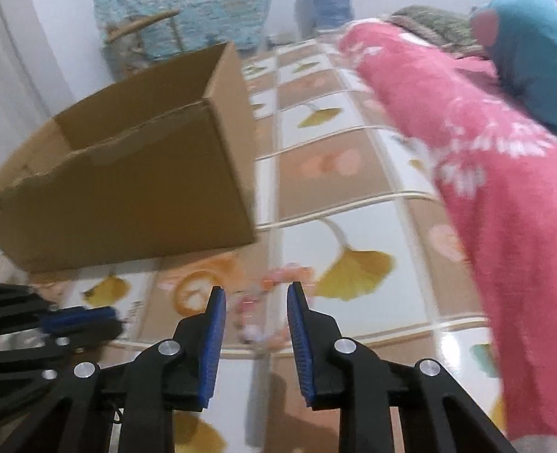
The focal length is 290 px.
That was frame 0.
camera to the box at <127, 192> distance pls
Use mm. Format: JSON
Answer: {"result_mm": 177}
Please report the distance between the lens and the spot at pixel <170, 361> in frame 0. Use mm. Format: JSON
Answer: {"result_mm": 70}
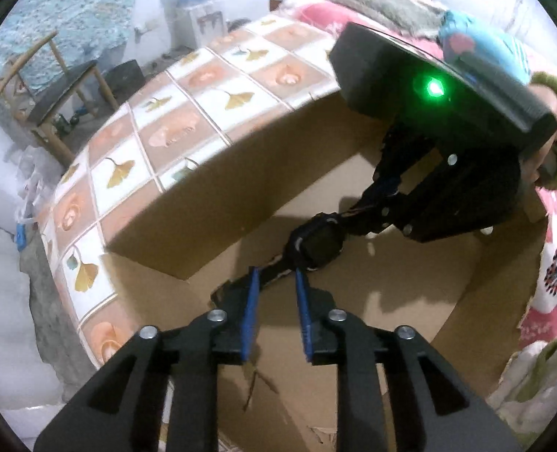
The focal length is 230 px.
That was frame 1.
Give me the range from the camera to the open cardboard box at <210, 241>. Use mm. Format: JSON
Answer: {"result_mm": 179}
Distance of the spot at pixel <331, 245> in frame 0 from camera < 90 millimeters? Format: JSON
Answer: {"result": false}
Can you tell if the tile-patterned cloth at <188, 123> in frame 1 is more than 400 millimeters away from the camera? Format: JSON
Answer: {"result": false}
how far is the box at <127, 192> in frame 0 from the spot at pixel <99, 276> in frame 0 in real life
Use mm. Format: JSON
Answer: {"result_mm": 108}
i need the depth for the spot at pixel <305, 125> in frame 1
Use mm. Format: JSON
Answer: {"result_mm": 150}
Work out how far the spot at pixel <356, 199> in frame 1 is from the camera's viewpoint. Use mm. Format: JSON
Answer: {"result_mm": 224}
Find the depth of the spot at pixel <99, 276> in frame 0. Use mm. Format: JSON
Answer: {"result_mm": 228}
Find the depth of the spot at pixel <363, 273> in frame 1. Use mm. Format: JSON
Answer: {"result_mm": 202}
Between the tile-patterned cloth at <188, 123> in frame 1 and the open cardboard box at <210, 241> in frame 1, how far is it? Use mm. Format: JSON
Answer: {"result_mm": 182}
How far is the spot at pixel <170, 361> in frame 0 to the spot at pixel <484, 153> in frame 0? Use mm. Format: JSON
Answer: {"result_mm": 284}
